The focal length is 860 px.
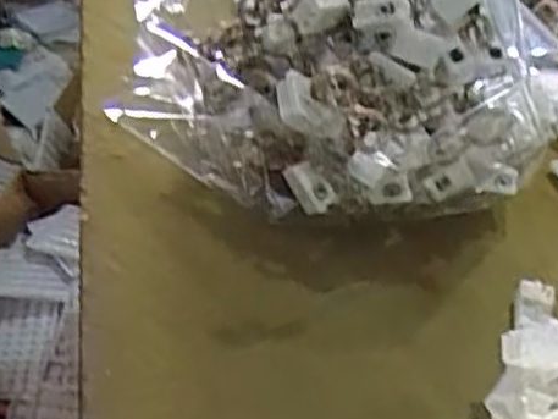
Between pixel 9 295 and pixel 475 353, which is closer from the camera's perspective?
pixel 475 353

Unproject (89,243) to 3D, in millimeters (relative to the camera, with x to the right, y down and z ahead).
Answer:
(-97, 17, 435)

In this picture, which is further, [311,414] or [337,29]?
[337,29]

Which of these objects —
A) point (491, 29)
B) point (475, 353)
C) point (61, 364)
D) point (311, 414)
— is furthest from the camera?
point (61, 364)

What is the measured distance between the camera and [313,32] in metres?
0.445

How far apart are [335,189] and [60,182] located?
0.712 metres

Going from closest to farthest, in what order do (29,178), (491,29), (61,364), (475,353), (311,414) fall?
(311,414)
(475,353)
(491,29)
(61,364)
(29,178)

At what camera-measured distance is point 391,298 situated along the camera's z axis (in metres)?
0.441

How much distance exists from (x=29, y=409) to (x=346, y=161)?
600mm

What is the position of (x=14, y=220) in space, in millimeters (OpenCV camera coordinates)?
(-329, 14, 1050)

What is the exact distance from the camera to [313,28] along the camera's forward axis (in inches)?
17.40

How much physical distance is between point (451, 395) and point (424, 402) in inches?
0.56

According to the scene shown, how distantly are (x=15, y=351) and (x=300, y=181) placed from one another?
619 mm

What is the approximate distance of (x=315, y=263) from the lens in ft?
1.488

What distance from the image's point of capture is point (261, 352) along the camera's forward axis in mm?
406

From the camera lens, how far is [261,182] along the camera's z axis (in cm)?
48.1

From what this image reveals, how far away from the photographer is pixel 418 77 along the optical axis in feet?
1.494

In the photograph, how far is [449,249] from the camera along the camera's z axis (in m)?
0.475

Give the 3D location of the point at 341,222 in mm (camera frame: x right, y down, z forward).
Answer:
(34, 7, 473)

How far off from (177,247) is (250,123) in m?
0.078

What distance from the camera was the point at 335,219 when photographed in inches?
18.59

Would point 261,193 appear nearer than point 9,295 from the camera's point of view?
Yes

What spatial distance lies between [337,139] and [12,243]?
0.705 meters
